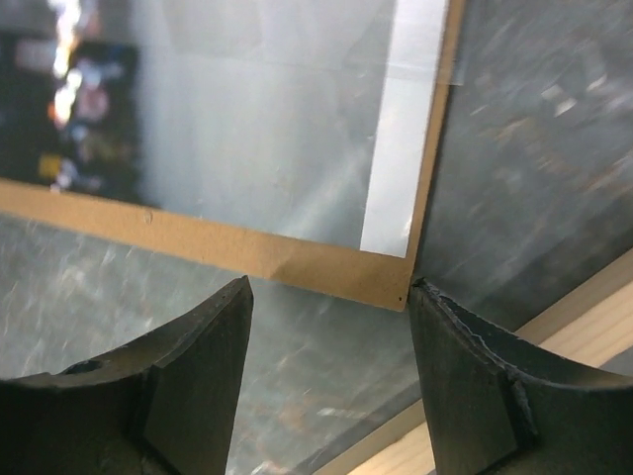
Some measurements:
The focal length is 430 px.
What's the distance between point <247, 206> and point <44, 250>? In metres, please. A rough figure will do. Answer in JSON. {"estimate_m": 0.11}
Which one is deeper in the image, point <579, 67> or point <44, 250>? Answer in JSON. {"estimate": "point <44, 250>"}
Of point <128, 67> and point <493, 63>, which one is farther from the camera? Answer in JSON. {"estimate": "point <128, 67>"}
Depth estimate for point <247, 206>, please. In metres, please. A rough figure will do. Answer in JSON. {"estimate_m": 0.17}
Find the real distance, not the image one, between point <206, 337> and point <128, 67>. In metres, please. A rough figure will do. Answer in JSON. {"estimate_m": 0.13}
